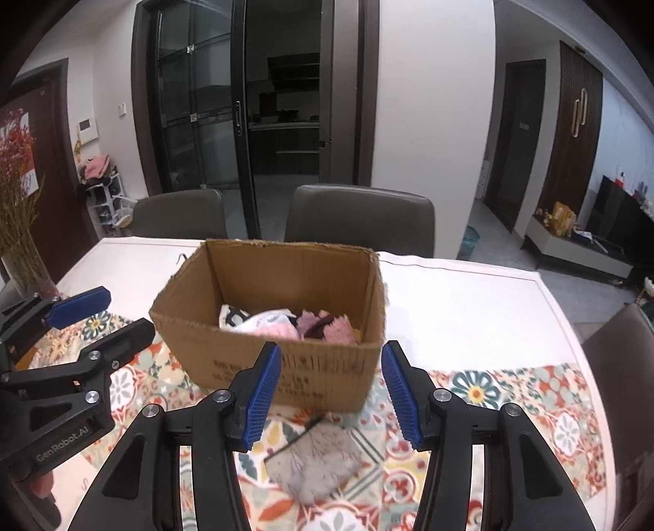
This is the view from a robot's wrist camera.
Looking at this photo, what's the depth of the surface at 320,208? Answer in a sentence.
It's 60.3 centimeters away.
Which has more distance from the camera: the surface at 291,357 or the surface at 245,211? Answer in a sentence.
The surface at 245,211 is deeper.
Which object has the greater depth, the surface at 377,473 or the surface at 346,181? Answer in a sentence.
The more distant is the surface at 346,181.
